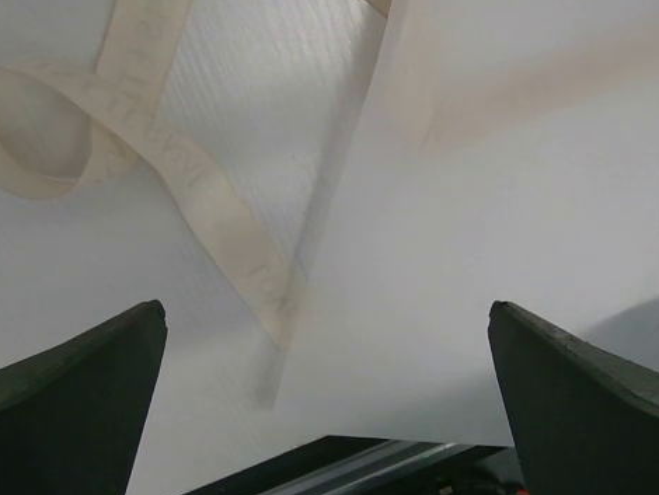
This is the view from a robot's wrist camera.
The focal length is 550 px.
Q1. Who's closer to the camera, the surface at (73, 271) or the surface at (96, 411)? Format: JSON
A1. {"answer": "surface at (96, 411)"}

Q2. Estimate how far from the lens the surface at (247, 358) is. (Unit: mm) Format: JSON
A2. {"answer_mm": 270}

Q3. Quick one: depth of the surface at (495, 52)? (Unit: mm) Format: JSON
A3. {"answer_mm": 236}

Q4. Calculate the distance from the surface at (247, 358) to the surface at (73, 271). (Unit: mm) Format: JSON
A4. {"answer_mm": 89}

